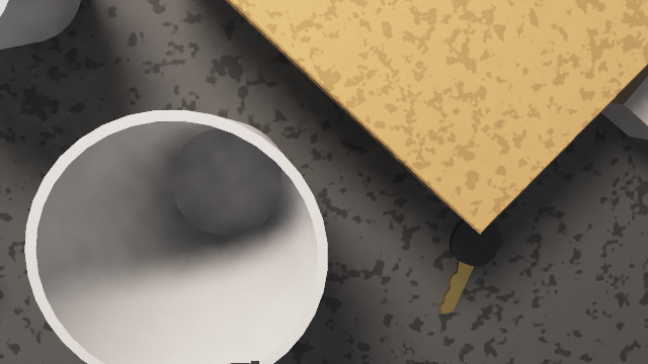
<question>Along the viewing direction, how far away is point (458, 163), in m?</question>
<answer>0.191</answer>
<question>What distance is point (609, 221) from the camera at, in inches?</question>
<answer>10.9</answer>
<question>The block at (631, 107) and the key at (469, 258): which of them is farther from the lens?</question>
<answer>key</answer>
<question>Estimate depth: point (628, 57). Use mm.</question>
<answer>186</answer>
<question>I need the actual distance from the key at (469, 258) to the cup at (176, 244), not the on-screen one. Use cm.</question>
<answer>14.6</answer>
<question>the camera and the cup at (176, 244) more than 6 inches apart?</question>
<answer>Yes.</answer>
